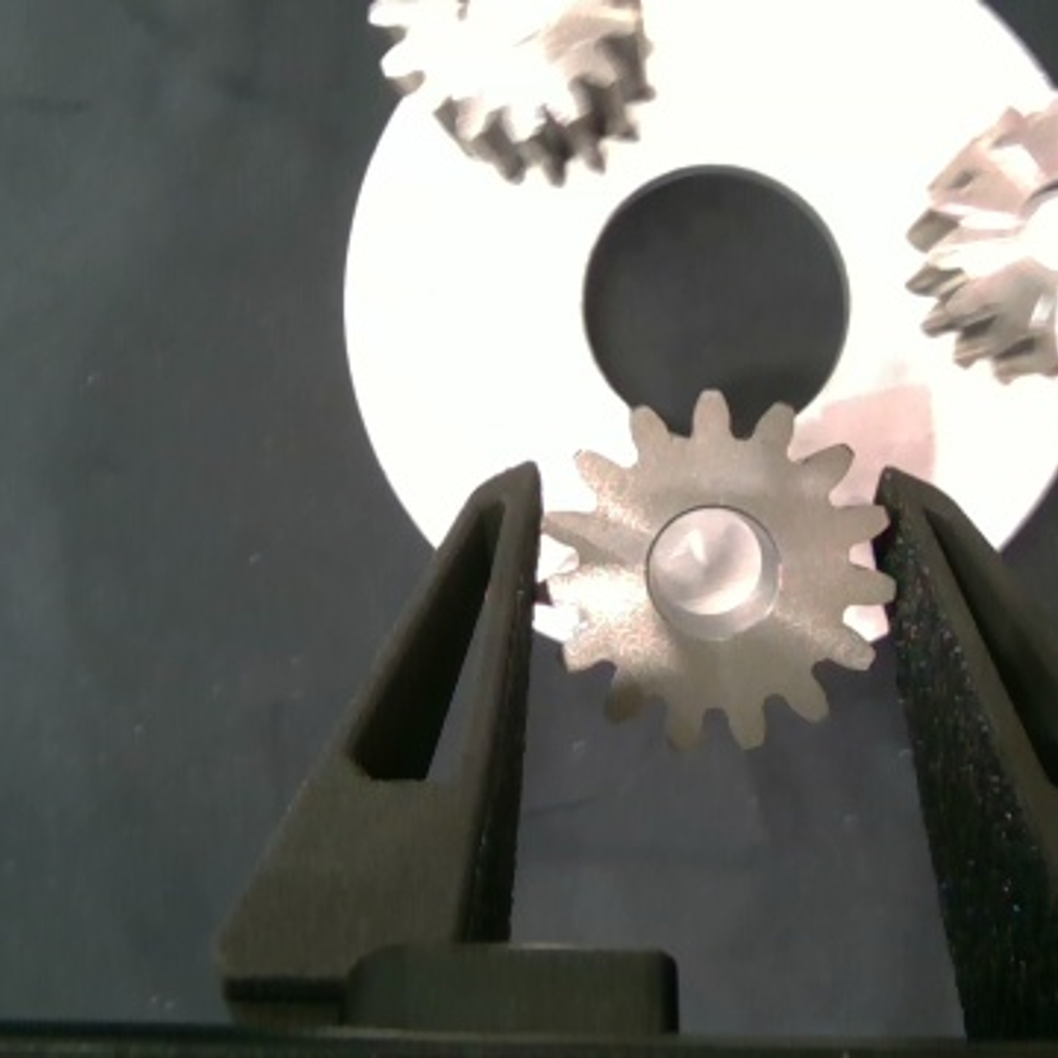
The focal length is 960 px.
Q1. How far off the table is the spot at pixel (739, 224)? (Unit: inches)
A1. Measured up from the table, the spot at pixel (739, 224) is at 0.0 inches.

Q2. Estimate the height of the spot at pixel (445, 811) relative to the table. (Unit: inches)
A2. Measured up from the table, the spot at pixel (445, 811) is at 4.7 inches.

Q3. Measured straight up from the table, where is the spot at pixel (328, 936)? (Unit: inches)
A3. Measured up from the table, the spot at pixel (328, 936) is at 5.0 inches.

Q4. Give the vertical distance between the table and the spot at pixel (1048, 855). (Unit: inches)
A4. Measured up from the table, the spot at pixel (1048, 855) is at 4.6 inches.

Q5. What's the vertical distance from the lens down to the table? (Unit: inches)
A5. The camera is 7.4 inches above the table.

